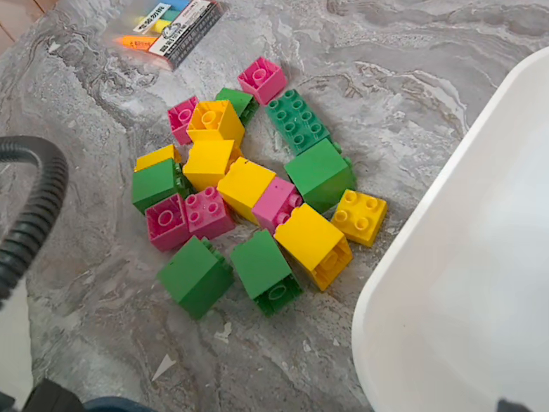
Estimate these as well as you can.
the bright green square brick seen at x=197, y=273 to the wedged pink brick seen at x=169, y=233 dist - 5.3 cm
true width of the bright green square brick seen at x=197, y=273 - 4.3 cm
